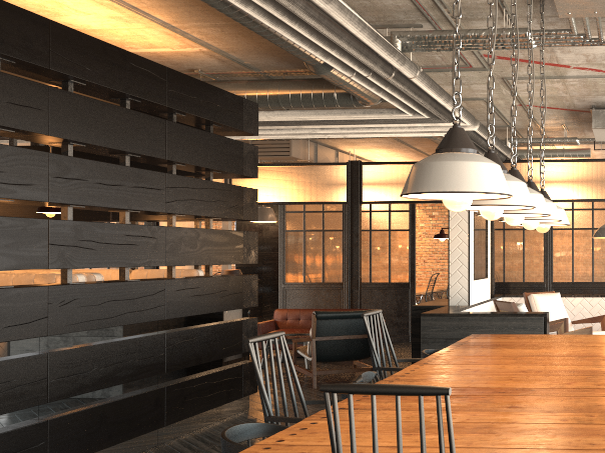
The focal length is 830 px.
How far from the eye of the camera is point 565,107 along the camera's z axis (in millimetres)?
9368

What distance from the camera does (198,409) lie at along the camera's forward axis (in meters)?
6.98

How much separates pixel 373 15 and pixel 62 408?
3263 mm

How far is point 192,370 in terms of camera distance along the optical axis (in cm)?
702

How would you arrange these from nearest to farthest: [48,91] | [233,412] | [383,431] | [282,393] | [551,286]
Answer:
[383,431] → [282,393] → [48,91] → [233,412] → [551,286]

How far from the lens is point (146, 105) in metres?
6.62

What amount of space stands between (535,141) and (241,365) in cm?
526

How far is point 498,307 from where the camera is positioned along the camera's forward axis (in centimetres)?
837

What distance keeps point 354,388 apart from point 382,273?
1122 cm

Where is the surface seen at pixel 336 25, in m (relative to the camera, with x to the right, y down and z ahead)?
(0.21, -1.21, 5.22)

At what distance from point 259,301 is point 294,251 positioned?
18.6 feet

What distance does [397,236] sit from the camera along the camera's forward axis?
43.7ft

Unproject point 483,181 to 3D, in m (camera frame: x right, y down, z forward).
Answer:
(0.54, -0.14, 2.52)

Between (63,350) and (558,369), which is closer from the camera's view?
(558,369)

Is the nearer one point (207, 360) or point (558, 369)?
point (558, 369)

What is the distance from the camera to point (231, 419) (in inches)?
292

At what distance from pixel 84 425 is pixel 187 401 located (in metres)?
1.20

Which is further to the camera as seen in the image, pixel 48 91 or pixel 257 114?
pixel 257 114

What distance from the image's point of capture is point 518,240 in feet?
41.3

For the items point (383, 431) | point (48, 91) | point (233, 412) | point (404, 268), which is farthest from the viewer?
point (404, 268)

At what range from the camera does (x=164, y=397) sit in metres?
6.55

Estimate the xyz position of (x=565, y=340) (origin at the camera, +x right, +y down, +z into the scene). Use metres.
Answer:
(1.70, 0.76, 5.32)

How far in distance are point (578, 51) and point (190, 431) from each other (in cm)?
437
